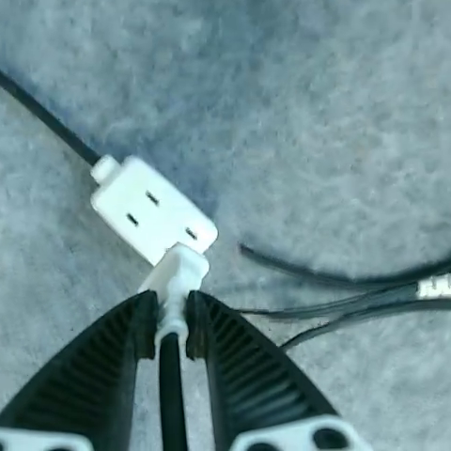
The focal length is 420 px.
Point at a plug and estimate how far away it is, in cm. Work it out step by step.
Position in the image: (138, 202)
Opposite edges: (123, 237), (171, 184)
Size in pixels = √((171 - 123)² + (237 - 184)²) = 72 px
Real size ≈ 3.1 cm
Depth = focal length · real size / size in pixels = 420 · 3.1 / 72 = 18.1 cm
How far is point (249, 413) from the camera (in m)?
0.084
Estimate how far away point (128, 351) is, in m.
0.103
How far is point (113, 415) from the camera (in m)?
0.085
